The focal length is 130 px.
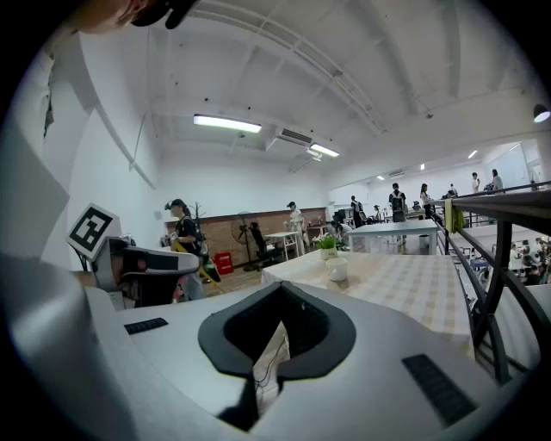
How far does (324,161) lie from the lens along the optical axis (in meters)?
4.127

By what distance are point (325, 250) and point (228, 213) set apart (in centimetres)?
261.3

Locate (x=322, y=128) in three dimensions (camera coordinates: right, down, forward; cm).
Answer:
(103.3, -221.6, 276.9)

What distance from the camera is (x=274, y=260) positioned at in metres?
2.971

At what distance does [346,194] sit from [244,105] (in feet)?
13.622

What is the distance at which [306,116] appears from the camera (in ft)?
7.788

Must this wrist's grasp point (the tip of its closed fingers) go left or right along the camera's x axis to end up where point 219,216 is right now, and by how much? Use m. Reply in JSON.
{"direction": "left", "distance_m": 1.405}

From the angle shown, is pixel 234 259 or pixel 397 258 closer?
pixel 397 258

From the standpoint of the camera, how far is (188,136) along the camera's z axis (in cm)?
220.4

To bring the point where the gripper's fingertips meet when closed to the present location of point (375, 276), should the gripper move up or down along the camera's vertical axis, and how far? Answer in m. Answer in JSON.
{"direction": "down", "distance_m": 0.206}

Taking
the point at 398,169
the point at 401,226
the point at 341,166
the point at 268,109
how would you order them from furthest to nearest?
the point at 341,166 > the point at 398,169 > the point at 268,109 > the point at 401,226

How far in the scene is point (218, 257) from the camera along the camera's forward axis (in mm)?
2617

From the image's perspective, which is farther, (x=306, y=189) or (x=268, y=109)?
(x=306, y=189)

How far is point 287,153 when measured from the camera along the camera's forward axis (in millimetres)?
2873

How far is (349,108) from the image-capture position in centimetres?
211.9

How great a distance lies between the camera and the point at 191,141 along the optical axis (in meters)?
2.358

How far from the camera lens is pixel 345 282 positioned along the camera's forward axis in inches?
19.63

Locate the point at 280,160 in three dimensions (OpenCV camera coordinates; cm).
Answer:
(-1.0, -174.2, 373.2)

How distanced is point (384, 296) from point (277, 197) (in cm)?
343.7

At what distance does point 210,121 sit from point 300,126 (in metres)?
1.976

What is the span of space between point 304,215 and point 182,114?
3962 mm

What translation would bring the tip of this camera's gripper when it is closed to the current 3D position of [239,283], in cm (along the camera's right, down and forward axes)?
(-71.8, 111.0, 201.1)

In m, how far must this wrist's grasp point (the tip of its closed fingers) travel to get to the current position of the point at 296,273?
0.651

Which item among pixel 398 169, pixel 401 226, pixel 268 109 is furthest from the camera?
pixel 398 169

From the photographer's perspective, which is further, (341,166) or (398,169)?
(341,166)

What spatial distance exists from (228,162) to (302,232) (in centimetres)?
257.5

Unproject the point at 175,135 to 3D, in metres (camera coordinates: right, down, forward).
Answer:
(-2.240, -1.761, 2.039)
